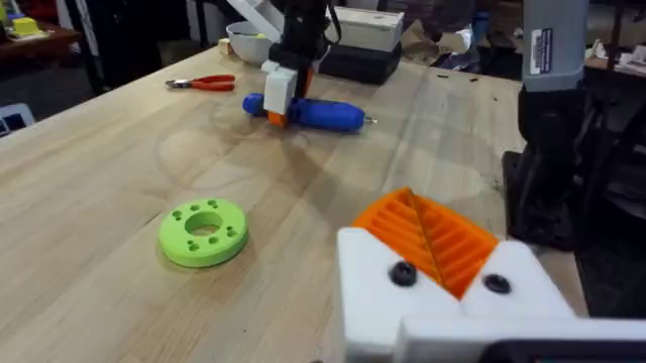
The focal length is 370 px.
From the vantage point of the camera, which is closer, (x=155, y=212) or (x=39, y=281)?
(x=39, y=281)

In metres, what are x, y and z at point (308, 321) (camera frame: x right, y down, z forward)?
(-0.010, 0.118, 0.320)

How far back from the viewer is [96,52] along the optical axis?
2.459m

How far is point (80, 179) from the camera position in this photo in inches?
18.30

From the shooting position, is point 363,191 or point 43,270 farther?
point 363,191

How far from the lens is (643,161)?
145.6 centimetres

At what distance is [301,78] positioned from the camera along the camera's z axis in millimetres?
578

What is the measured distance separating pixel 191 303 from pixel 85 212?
0.625 ft

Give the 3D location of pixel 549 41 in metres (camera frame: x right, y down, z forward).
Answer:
(0.229, -0.144, 0.367)

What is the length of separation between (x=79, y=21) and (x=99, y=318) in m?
2.553

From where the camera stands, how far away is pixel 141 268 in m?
0.356

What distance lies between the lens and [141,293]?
33.2 cm

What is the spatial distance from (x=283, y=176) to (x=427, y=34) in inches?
55.79

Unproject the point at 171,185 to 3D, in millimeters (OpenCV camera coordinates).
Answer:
(-189, 0, 467)

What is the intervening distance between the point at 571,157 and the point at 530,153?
0.044 meters

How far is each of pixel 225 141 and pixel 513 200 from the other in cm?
40.9

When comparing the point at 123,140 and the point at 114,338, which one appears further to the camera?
the point at 123,140

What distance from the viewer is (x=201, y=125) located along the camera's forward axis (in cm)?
60.2

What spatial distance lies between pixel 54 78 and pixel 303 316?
3.647 meters

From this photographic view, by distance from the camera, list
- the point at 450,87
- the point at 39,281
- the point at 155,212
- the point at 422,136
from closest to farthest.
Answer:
1. the point at 39,281
2. the point at 155,212
3. the point at 422,136
4. the point at 450,87

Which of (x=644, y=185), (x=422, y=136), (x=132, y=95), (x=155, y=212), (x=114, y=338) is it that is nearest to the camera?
(x=114, y=338)

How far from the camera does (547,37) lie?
1.203 ft

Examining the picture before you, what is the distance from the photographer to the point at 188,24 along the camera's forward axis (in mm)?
2541
